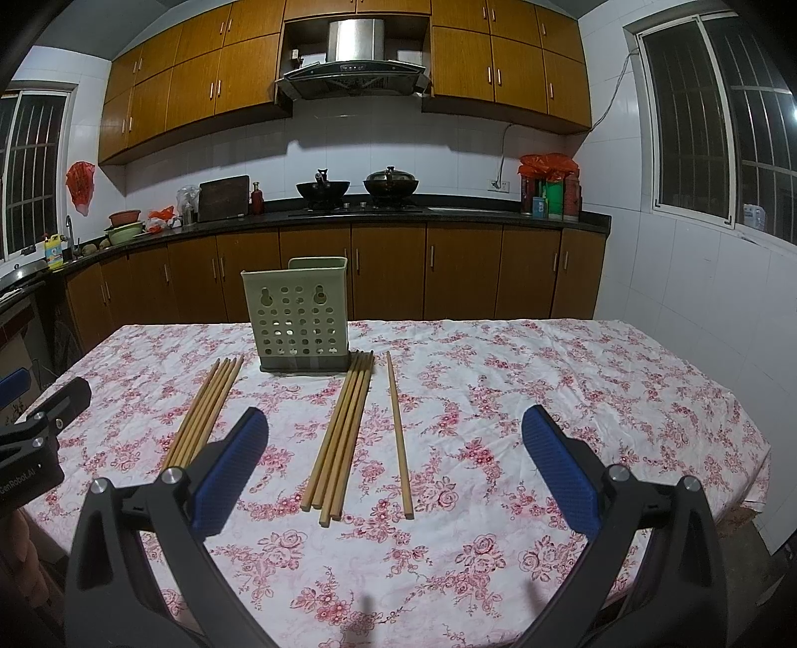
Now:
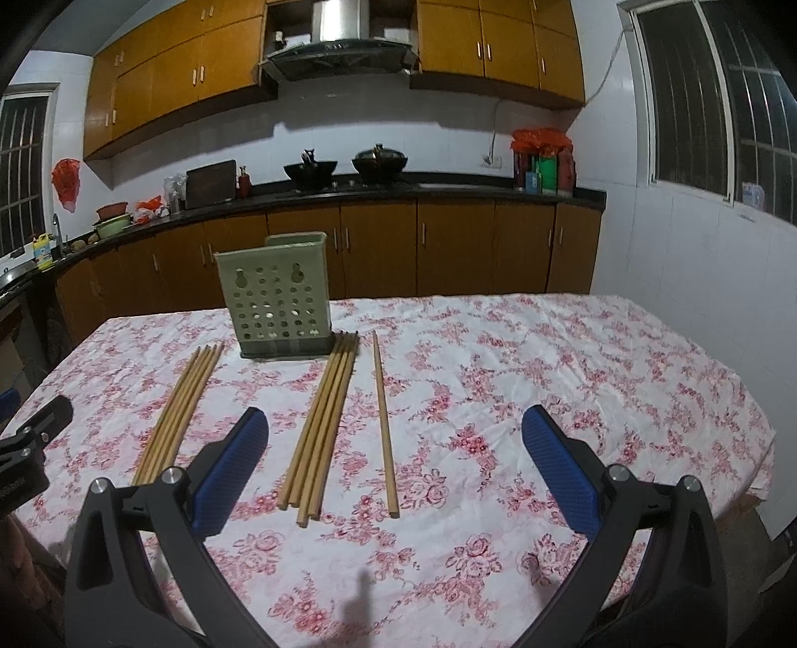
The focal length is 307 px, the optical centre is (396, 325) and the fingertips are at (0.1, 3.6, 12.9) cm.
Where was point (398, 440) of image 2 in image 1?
[412, 450]
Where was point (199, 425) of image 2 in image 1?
[222, 433]
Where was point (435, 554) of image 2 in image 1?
[446, 551]
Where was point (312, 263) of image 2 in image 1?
[334, 286]
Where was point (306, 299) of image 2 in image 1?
[327, 320]
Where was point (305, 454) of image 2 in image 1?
[327, 462]
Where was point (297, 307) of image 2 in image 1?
[318, 327]
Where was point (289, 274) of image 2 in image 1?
[312, 296]
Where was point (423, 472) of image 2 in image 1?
[435, 479]
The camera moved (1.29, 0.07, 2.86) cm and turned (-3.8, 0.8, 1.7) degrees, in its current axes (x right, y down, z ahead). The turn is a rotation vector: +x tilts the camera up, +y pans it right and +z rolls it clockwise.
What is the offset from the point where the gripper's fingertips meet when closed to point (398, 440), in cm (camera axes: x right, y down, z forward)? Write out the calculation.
In image 1: (412, 450)
Lens distortion: too large to triangulate
Depth ≈ 25.6 cm
Right of the camera ≈ 0.2 cm
Down from the camera ≈ 10.1 cm
Offset = (right, down, depth) - fingertips = (0.2, 10.1, 25.6) - (0.1, 3.6, 12.9) = (0.1, 6.5, 12.7) cm
Between the fingers? no
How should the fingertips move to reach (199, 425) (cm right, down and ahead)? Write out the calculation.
In image 1: (222, 433)
Lens distortion: too large to triangulate
Depth ≈ 25.4 cm
Right of the camera ≈ -20.2 cm
Down from the camera ≈ 10.3 cm
Offset = (right, down, depth) - fingertips = (-20.2, 10.3, 25.4) - (0.1, 3.6, 12.9) = (-20.3, 6.7, 12.5) cm
Between the fingers? no
